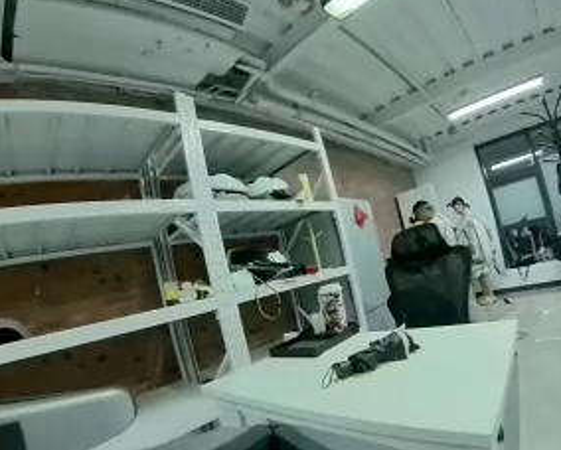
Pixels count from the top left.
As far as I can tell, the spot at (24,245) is 1.13 m from the camera.
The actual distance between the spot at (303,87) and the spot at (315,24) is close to 1.02 m.
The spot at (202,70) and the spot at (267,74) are 0.53 m apart.
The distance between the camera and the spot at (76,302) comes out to 1.36 m.
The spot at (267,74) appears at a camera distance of 2.31 m.
